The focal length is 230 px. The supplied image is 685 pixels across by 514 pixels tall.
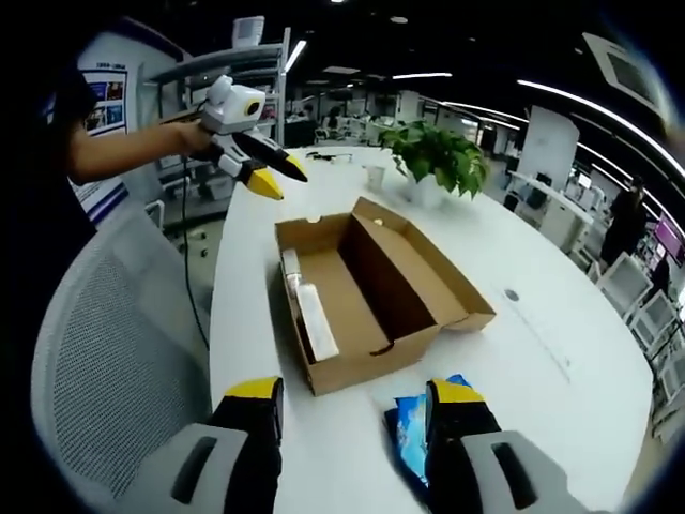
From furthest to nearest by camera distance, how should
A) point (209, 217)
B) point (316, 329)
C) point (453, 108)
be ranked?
point (453, 108), point (209, 217), point (316, 329)

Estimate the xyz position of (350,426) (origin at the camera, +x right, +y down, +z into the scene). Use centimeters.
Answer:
(-0.3, 18.0, 22.6)

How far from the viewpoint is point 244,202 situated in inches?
26.03

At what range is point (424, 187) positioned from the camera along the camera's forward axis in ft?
2.227

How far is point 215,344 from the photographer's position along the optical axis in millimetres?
289

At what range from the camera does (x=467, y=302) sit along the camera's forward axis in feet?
1.202

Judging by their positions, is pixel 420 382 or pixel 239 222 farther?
pixel 239 222

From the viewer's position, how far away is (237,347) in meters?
0.290

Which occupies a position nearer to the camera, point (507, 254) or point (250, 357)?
point (250, 357)

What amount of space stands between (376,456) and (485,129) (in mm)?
6681

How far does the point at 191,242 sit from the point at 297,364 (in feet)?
6.863

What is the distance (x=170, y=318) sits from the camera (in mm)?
250

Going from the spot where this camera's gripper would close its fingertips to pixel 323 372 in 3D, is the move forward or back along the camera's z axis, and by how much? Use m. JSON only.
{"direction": "forward", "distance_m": 0.082}

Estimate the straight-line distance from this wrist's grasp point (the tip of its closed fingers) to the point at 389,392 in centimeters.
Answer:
17.0

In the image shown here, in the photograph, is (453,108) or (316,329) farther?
(453,108)

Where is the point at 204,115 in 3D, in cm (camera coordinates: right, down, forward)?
(-19.2, -20.7, 19.0)

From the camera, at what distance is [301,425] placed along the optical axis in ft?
0.724

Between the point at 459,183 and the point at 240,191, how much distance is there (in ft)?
2.560

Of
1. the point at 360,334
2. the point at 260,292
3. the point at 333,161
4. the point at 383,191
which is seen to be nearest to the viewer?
the point at 360,334

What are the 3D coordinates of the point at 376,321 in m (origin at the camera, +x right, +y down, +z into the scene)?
(0.036, 0.073, 0.348)

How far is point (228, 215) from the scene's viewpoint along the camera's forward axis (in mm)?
592

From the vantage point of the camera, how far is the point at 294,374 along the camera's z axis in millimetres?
273

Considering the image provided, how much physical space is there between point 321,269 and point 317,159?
3.265 feet

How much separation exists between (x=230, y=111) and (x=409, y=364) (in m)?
0.408

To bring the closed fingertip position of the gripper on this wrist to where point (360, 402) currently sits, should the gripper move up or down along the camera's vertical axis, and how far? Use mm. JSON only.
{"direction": "down", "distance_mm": 103}

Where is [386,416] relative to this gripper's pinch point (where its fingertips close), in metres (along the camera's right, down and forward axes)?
(0.030, 0.117, 0.110)

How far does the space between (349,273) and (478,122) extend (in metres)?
6.521
